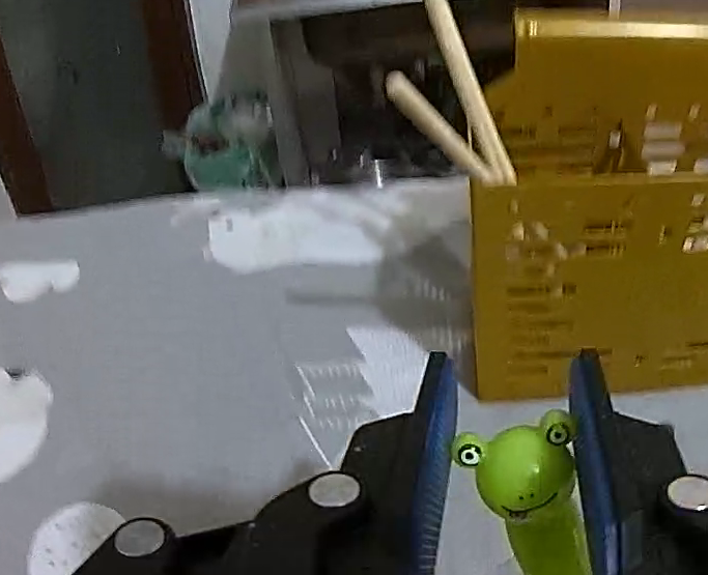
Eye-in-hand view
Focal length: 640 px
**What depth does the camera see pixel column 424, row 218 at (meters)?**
0.413 meters.

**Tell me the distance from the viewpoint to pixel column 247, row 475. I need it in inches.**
11.6 inches.

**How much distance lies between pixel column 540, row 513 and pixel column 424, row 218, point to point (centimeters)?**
32.1 centimeters.

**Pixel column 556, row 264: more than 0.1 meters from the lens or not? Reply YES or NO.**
YES.

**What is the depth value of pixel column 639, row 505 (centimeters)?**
7.1 centimeters.

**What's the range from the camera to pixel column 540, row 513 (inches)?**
4.1 inches.

